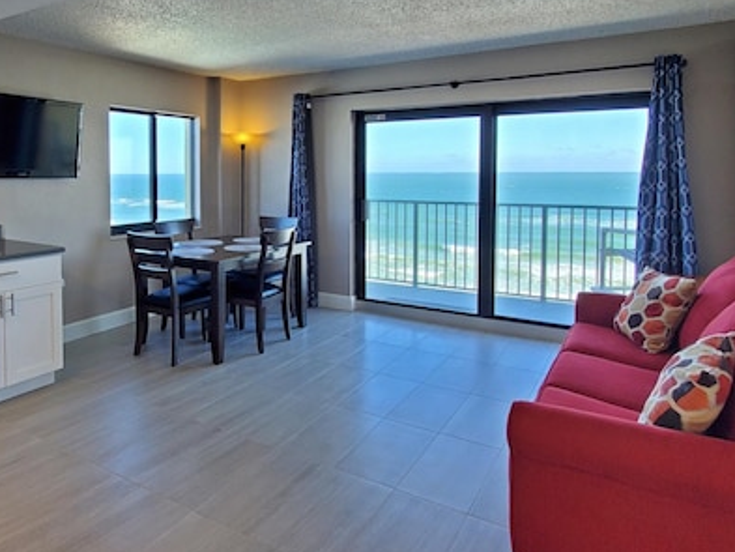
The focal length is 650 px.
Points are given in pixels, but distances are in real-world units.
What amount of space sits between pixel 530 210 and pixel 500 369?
1.73 metres

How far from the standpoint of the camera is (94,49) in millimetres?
4680

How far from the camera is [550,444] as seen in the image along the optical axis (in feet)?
6.35

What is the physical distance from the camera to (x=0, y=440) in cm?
298

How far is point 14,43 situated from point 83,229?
1439 millimetres

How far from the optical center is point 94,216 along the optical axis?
4.99 m

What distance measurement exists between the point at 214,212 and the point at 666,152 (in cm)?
385

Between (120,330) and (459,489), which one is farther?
(120,330)

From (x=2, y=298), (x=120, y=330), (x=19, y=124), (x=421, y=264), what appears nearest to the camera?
(x=2, y=298)

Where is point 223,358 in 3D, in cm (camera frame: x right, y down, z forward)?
(-101, 58, 441)

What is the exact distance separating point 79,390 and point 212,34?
2.55 metres

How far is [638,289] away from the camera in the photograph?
3650 millimetres

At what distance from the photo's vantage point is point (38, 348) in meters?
3.61

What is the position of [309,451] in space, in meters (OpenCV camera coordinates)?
(-0.28, 0.84, 3.07)

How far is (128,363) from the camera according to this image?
14.0 feet

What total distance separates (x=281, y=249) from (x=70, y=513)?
110 inches

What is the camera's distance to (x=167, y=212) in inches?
230

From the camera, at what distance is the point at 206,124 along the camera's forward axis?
6.14m

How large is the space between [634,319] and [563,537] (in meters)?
1.81

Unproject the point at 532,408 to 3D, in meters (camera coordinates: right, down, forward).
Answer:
(0.47, 0.39, 1.98)

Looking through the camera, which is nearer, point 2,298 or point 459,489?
point 459,489

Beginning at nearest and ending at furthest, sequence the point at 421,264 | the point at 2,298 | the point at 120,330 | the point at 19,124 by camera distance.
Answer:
the point at 2,298 < the point at 19,124 < the point at 120,330 < the point at 421,264

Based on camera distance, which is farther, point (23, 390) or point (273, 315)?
point (273, 315)
